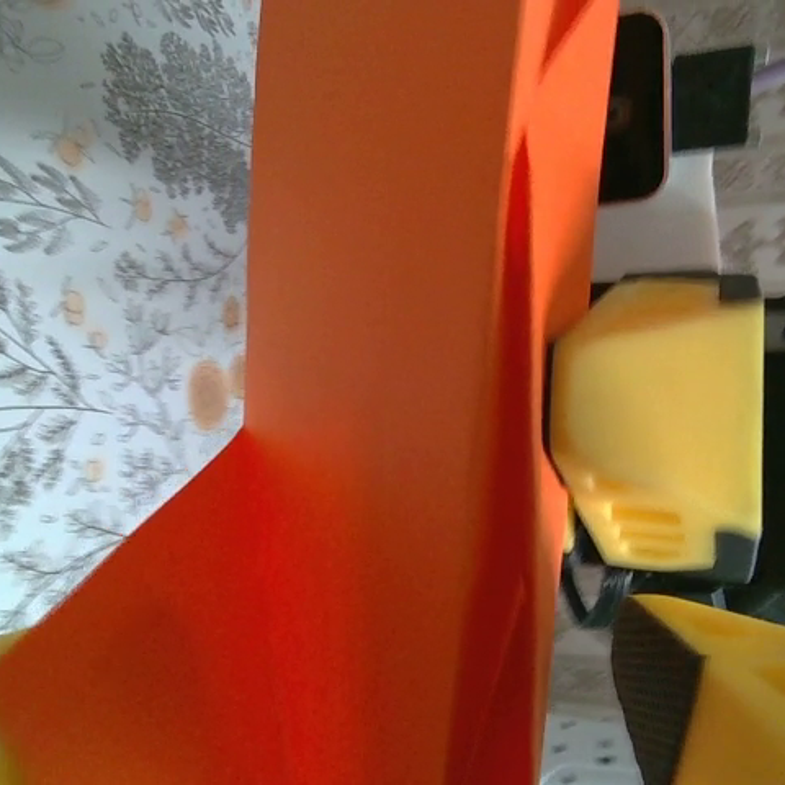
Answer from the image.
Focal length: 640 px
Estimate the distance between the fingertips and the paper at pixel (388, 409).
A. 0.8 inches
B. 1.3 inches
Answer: B.
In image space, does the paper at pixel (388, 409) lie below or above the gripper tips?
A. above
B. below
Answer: A.
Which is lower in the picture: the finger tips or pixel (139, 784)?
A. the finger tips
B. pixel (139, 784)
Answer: B.
